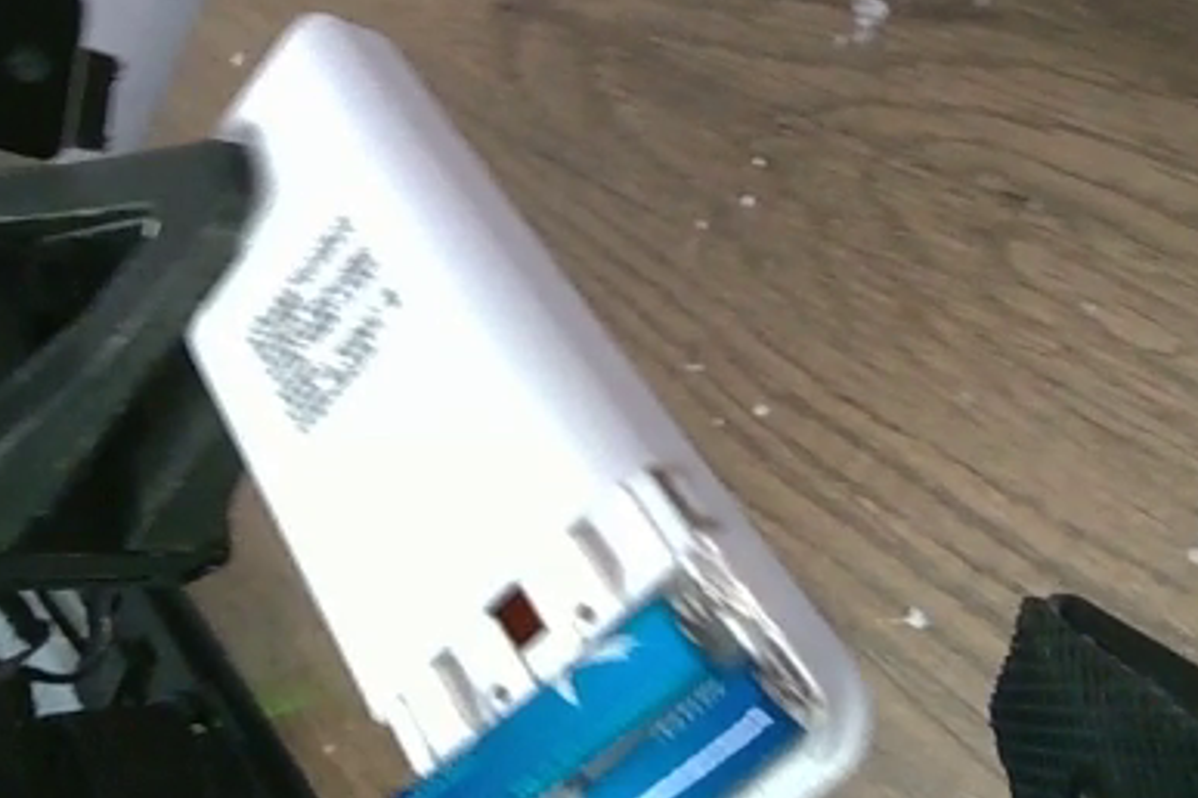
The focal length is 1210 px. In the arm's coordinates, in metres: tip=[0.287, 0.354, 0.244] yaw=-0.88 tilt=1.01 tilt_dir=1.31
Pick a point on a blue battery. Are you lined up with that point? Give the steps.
Blue battery: at (645, 666)
Where the gripper would land if it went straight down: (809, 661)
Gap right in the picture ≈ -0.016 m
Gap up in the picture ≈ -0.001 m
Picture right, in the arm's axes = (cos(yaw), sin(yaw)) = (cos(-0.88), sin(-0.88)) = (0.637, -0.771)
Picture up, in the arm's axes = (-sin(yaw), cos(yaw)) = (0.771, 0.637)
Move = gap right · picture right + gap up · picture up = -0.016 · (0.637, -0.771) + (-0.001) · (0.771, 0.637) = (-0.011, 0.012) m
Target = tip + move = (0.287, 0.354) + (-0.011, 0.012) = (0.276, 0.366) m
Length of the move = √((-0.011)² + 0.012²) = 0.016 m
Lined up (within 0.02 m)? 0.016 < 0.02, so yes
